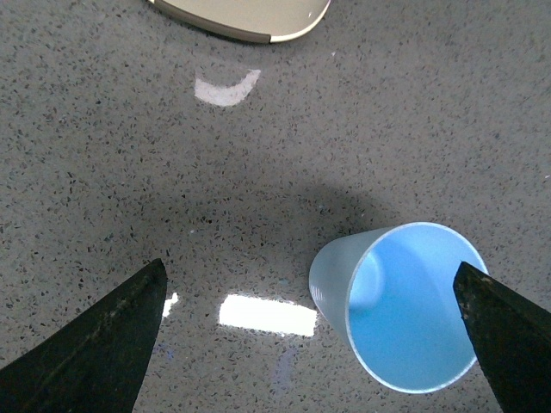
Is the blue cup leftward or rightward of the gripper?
Right

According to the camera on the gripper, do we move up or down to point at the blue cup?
Down

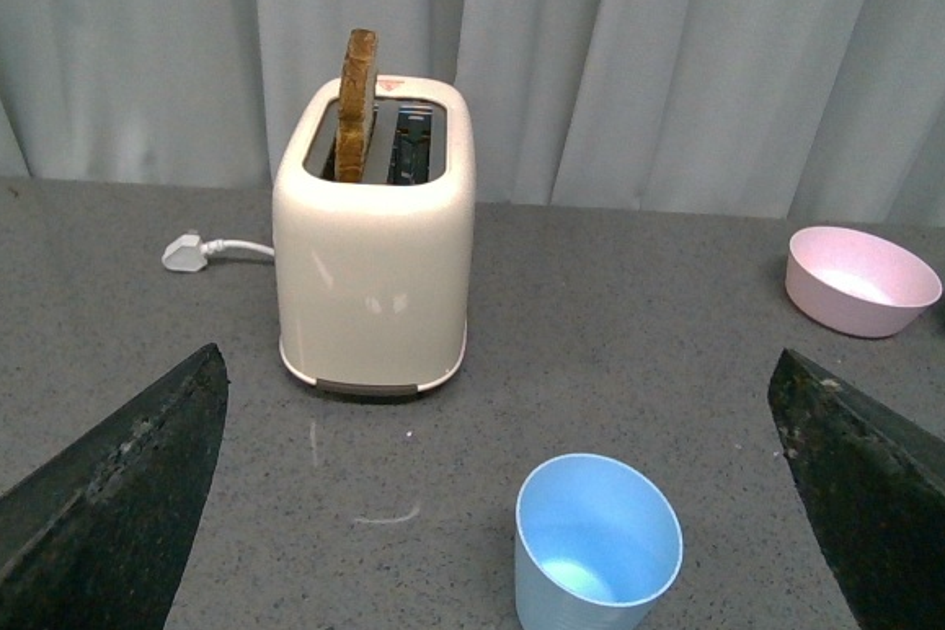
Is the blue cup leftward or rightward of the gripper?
Right

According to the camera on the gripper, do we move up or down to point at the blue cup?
Down

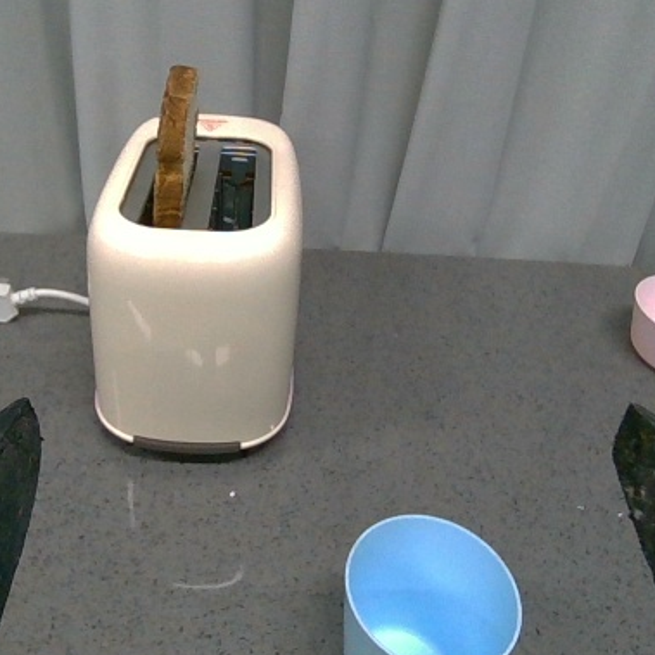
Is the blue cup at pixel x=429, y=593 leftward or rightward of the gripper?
Right

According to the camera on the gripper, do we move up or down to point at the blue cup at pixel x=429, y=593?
Down

